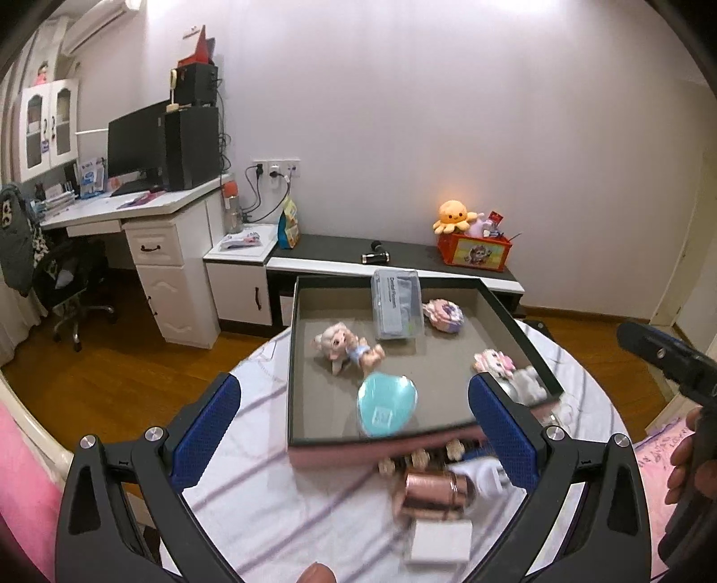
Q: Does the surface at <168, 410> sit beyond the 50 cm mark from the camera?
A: yep
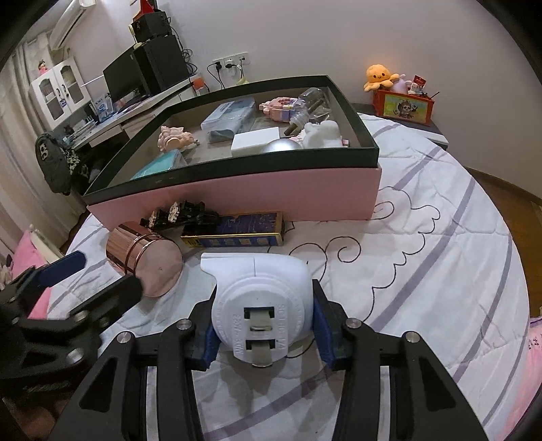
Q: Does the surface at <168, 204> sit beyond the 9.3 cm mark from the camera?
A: yep
